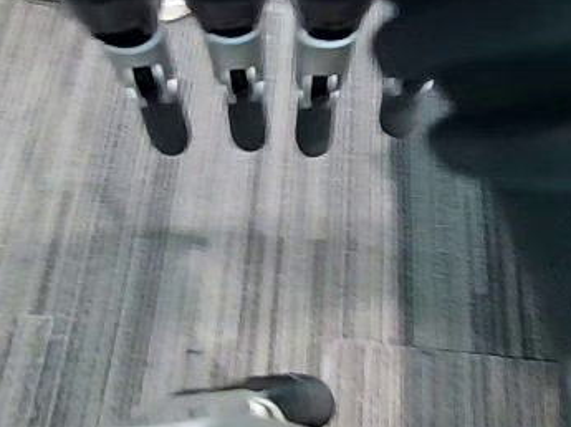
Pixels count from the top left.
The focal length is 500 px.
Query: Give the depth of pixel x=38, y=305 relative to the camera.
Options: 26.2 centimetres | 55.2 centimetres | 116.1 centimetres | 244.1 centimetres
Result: 55.2 centimetres
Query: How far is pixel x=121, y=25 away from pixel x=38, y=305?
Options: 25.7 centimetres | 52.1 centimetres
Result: 52.1 centimetres
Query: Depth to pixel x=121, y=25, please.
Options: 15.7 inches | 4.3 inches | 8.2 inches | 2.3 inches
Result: 4.3 inches
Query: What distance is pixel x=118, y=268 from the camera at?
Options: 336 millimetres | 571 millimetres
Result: 571 millimetres
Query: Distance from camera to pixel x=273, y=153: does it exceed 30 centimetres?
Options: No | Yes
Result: Yes
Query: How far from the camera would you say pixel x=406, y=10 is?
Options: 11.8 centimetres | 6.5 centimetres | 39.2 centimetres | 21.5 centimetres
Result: 6.5 centimetres
